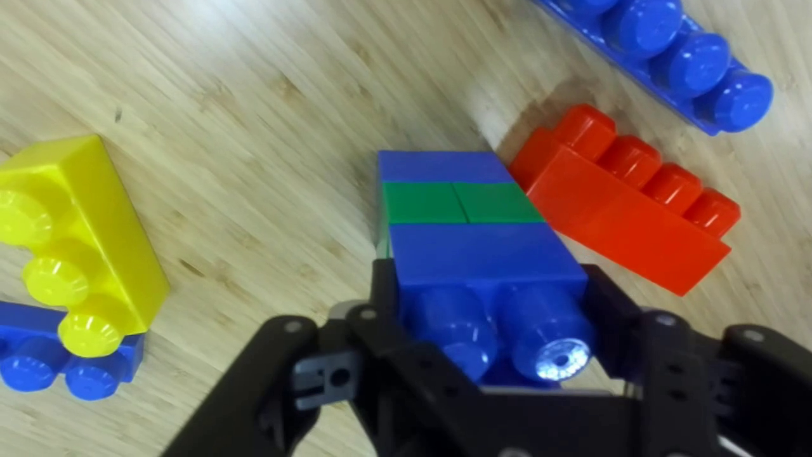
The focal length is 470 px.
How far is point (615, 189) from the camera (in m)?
0.236
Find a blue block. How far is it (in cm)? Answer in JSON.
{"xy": [675, 58], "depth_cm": 19.9}
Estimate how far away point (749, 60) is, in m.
0.238
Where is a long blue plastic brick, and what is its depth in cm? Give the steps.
Position in the image: (404, 165)
Edges: (378, 166), (505, 167)
Span in the image = √((505 − 378)² + (167 − 166)²) = 127 px
Actual span ≈ 6.2 cm
Distance from the camera = focal length × actual span ÷ span in the image = 470 × 6.2 ÷ 127 = 22.9 cm
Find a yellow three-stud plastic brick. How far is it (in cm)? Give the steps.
Position in the image: (94, 273)
Edges: (29, 147), (121, 339)
Span in the image = √((121 − 29)² + (339 − 147)²) = 213 px
Actual span ≈ 9.8 cm
Distance from the camera = focal length × actual span ÷ span in the image = 470 × 9.8 ÷ 213 = 21.6 cm
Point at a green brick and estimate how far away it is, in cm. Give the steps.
Position in the image: (421, 202)
Edges: (384, 203), (459, 202)
Span in the image = √((459 − 384)² + (203 − 202)²) = 75 px
Actual span ≈ 3.1 cm
Distance from the camera = focal length × actual span ÷ span in the image = 470 × 3.1 ÷ 75 = 19.4 cm
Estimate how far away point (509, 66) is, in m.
0.229
